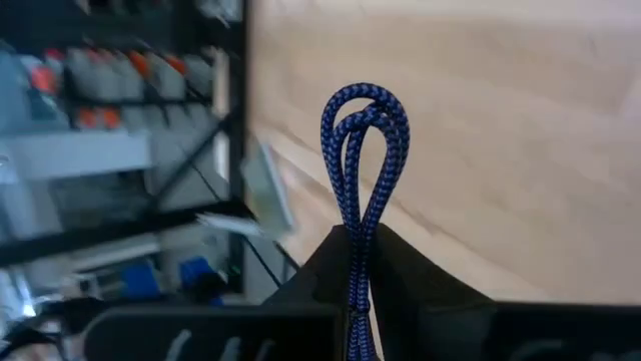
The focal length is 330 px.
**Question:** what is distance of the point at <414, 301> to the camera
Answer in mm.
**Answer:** It's 59 mm away.

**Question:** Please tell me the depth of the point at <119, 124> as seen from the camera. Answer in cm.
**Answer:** It's about 237.8 cm away.

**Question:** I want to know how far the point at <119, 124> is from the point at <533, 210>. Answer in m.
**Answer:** 2.738 m

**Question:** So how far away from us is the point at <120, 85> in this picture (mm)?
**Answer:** I'd say 2266 mm.

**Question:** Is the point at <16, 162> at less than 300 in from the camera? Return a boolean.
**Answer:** true

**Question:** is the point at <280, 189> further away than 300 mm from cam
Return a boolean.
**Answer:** true

